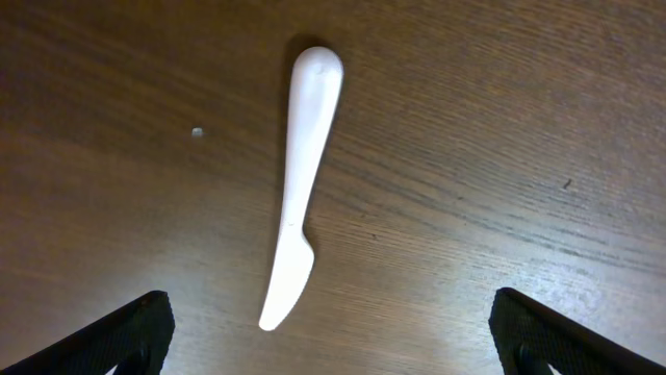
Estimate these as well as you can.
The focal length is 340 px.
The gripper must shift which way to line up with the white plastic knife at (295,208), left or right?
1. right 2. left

2.

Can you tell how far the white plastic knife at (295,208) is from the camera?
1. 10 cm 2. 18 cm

2.

